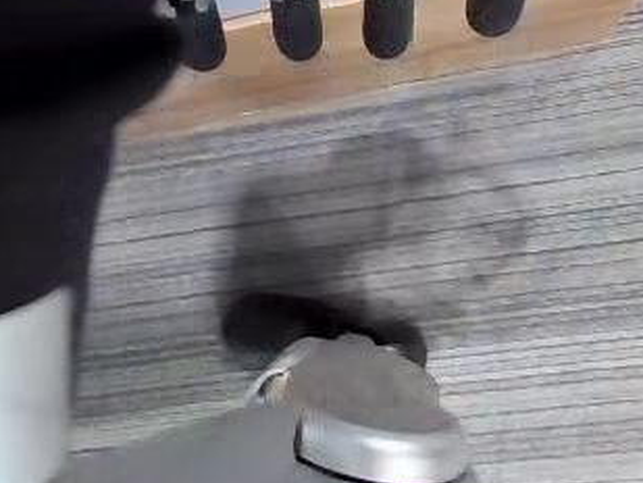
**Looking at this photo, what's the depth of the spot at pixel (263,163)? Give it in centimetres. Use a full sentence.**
The spot at pixel (263,163) sits 61.2 cm from the camera.

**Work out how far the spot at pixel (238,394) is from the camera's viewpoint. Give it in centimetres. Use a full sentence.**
The spot at pixel (238,394) sits 60.9 cm from the camera.

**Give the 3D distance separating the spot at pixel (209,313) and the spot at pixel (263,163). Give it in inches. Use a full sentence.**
distance from the spot at pixel (209,313) to the spot at pixel (263,163) is roughly 5.8 in

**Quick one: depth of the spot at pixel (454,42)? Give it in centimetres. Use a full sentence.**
The spot at pixel (454,42) appears at a camera distance of 51.4 cm.

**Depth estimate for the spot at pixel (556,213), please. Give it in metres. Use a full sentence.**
The spot at pixel (556,213) lies at roughly 0.579 m from the camera.

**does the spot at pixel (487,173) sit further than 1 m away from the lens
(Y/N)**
N.

